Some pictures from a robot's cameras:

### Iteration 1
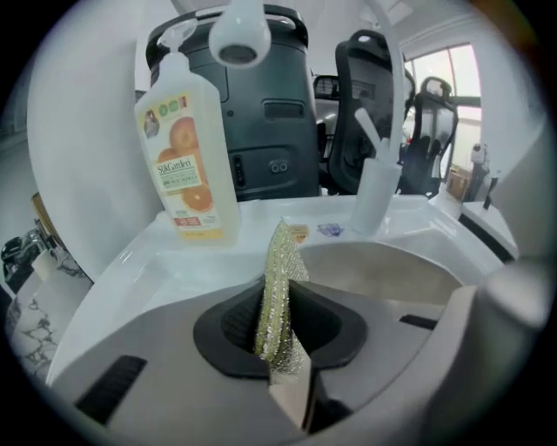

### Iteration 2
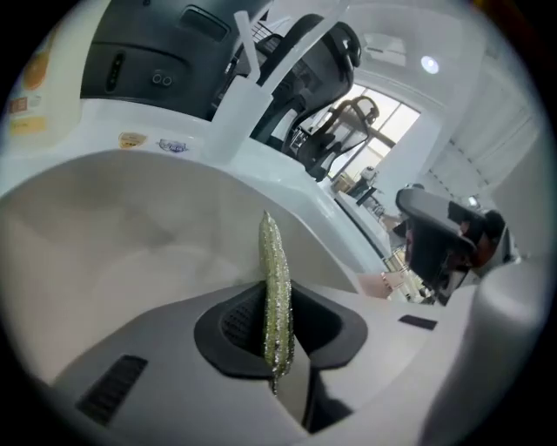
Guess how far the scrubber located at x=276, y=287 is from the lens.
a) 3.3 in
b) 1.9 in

a

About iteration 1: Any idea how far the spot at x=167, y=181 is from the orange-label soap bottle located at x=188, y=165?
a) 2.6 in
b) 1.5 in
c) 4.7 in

b

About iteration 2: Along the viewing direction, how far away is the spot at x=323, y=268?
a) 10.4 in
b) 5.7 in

b

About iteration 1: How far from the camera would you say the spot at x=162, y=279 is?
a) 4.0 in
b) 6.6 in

b

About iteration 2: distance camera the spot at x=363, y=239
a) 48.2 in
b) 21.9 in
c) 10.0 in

c

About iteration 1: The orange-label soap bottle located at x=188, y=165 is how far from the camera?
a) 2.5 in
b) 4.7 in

b

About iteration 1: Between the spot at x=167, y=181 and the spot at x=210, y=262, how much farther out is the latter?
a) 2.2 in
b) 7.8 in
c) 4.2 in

a

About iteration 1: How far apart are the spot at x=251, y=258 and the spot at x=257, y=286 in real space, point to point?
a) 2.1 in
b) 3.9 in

b

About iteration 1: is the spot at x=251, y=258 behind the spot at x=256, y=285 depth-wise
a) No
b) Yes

b

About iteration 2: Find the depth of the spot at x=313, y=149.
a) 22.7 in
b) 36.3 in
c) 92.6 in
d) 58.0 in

b

